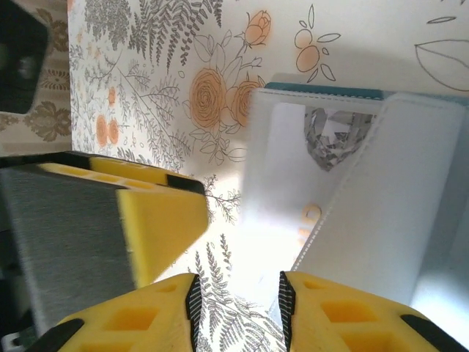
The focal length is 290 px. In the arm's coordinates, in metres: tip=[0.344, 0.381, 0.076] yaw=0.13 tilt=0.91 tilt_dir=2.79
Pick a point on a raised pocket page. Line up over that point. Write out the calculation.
Raised pocket page: at (381, 191)
Spot straight below the gripper: (320, 252)
Error right in the picture ≈ 0.025 m
Error up in the picture ≈ 0.028 m
Picture right, in the arm's axes = (cos(yaw), sin(yaw)) = (cos(0.13), sin(0.13)) = (0.992, 0.130)
Picture up, in the arm's axes = (-sin(yaw), cos(yaw)) = (-0.130, 0.992)
Move = error right * picture right + error up * picture up = 0.025 * (0.992, 0.130) + 0.028 * (-0.130, 0.992) = (0.021, 0.031) m
Goal = tip + move = (0.344, 0.381) + (0.021, 0.031) = (0.365, 0.412) m
Length of the move = sqrt(0.021^2 + 0.031^2) = 0.037 m
Lined up before the move (within 0.02 m)? 0.037 >= 0.02, so no
